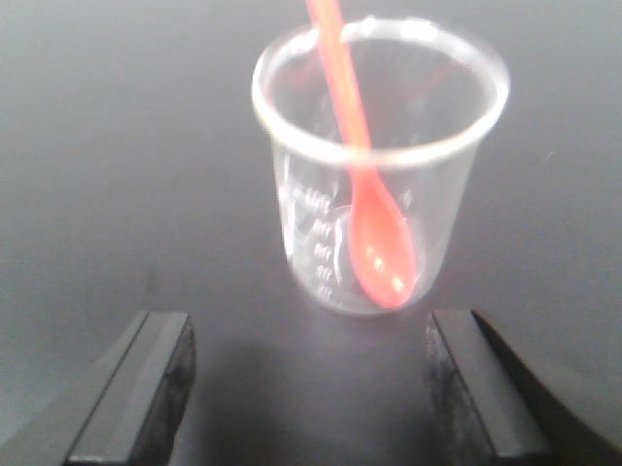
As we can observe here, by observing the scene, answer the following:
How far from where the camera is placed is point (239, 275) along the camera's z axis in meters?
0.177

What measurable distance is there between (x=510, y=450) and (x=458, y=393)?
0.017 m

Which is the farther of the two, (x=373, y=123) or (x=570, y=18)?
(x=570, y=18)

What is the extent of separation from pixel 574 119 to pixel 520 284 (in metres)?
0.105

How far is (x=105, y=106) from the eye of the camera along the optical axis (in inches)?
9.69

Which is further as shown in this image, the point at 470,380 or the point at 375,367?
the point at 375,367

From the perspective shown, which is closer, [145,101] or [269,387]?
[269,387]

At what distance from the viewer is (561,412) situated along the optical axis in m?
0.070

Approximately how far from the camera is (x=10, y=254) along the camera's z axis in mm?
187

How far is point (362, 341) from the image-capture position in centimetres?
15.9

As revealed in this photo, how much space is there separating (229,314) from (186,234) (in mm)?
42

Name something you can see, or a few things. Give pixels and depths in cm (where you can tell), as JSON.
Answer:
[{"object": "beaker", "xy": [384, 173]}, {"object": "spoon", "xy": [374, 234], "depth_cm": 14.1}]

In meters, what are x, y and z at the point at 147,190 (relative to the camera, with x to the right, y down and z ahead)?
(-0.070, -0.011, 0.205)

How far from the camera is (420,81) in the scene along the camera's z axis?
15.7 cm

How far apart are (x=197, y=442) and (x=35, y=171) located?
147 millimetres

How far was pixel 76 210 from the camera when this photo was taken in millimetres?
200

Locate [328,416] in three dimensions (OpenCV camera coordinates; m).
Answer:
(0.005, 0.059, 0.142)

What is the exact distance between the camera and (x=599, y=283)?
171 mm
